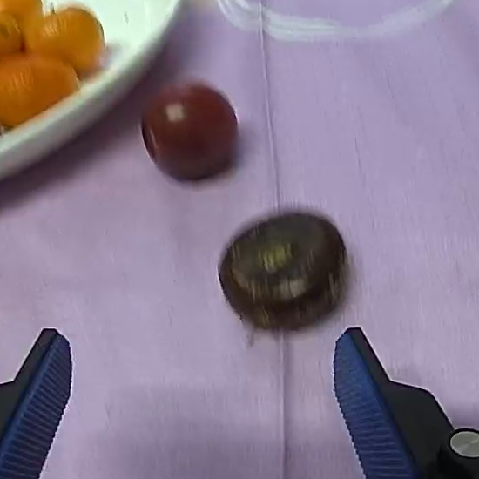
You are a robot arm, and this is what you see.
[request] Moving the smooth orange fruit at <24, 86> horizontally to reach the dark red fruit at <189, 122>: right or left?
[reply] right
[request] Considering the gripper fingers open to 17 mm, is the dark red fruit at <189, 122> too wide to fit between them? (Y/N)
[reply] Y
